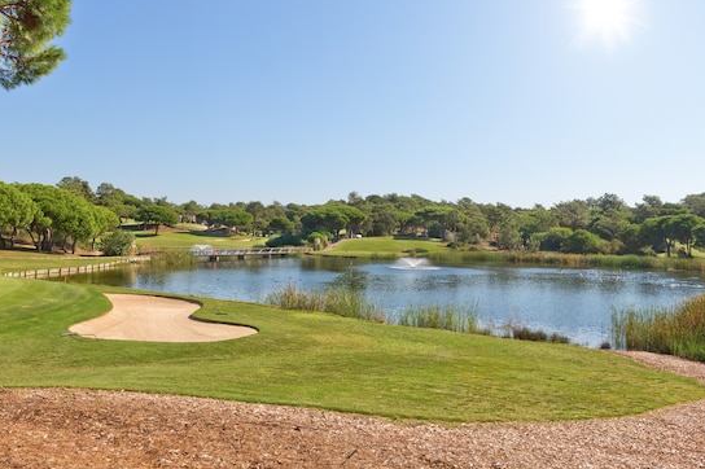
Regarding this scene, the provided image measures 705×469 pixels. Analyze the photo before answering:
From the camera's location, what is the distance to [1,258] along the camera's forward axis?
139 ft

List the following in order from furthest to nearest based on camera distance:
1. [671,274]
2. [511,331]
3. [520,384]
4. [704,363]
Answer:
[671,274] → [511,331] → [704,363] → [520,384]

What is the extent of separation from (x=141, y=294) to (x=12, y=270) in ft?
80.7

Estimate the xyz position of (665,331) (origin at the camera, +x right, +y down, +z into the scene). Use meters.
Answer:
(10.55, 3.25, 17.32)

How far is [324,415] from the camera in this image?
666cm

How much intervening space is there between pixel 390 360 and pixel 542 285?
106 ft

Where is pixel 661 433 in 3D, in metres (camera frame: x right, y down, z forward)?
(4.25, 2.73, 7.09)

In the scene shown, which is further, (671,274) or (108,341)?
(671,274)

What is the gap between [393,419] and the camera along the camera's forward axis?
6.75 meters

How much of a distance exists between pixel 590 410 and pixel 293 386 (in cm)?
476

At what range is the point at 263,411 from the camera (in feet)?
21.6

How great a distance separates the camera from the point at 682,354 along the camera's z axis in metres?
16.1

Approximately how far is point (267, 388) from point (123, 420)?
2773 millimetres

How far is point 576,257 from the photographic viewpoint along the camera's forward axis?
65713mm

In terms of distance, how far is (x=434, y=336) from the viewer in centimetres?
1557

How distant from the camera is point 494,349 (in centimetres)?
1401

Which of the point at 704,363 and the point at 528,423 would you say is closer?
the point at 528,423

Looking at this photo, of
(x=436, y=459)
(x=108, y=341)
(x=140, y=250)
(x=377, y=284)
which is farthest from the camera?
(x=140, y=250)

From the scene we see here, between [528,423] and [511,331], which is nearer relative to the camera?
[528,423]

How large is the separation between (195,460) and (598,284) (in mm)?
42540

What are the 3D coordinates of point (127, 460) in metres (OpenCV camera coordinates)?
(-2.00, 2.01, 4.41)

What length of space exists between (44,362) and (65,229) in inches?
1891

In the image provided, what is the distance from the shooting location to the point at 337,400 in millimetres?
7452
